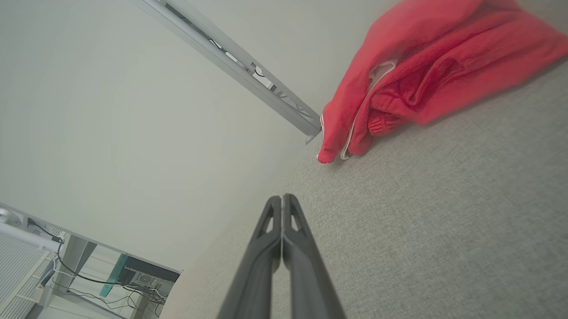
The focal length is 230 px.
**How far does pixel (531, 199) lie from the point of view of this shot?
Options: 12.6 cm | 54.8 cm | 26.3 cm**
12.6 cm

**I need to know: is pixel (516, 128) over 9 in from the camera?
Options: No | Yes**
No

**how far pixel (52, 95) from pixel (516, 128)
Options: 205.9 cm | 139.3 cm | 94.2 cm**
94.2 cm

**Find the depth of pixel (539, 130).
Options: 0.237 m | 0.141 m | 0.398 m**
0.141 m

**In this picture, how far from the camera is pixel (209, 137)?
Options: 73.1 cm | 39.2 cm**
73.1 cm

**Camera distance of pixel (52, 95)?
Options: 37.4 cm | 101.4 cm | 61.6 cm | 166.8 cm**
61.6 cm

